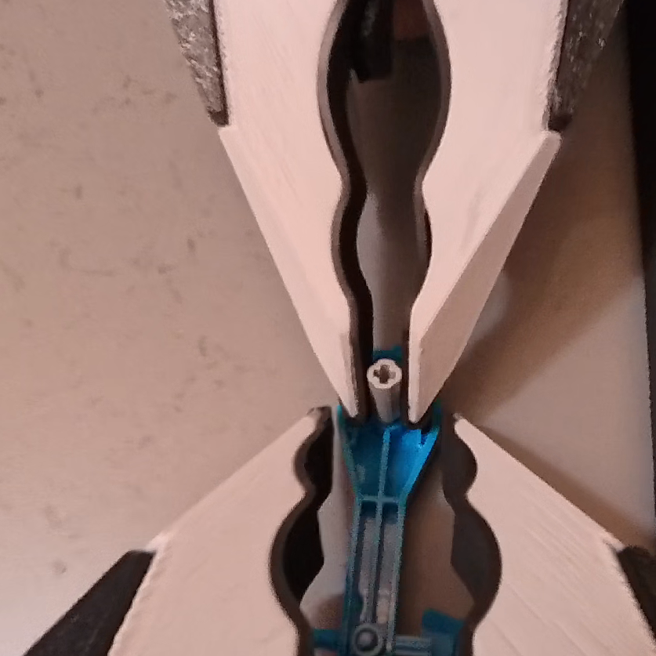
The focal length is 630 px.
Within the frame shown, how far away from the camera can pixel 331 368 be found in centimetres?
14.4

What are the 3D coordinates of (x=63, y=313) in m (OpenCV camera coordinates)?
(-0.071, -0.001, 0.188)

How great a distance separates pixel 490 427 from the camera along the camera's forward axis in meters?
0.158

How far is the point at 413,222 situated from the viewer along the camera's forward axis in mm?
191

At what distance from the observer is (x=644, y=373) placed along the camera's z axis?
0.161 meters

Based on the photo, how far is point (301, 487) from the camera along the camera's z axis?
4.10 inches

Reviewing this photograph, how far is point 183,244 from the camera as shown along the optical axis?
19.5 centimetres

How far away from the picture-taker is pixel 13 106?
225 millimetres

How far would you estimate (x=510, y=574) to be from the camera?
81 mm

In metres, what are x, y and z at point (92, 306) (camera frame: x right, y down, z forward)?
(-0.063, -0.003, 0.188)

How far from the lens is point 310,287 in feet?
0.449
